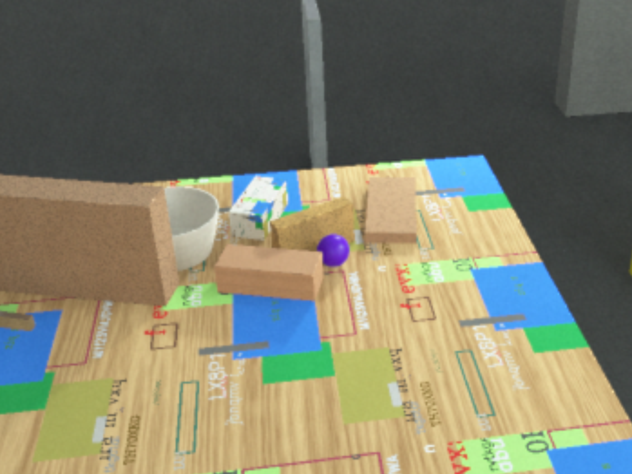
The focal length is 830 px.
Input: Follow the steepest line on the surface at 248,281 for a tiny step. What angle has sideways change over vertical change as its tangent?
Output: around 0°
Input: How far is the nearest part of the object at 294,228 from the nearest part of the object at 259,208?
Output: around 1.6 inches
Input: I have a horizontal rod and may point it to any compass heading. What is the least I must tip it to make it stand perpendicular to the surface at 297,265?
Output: around 88°
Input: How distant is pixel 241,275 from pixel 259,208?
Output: around 4.8 inches
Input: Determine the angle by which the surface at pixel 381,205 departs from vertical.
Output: around 90°
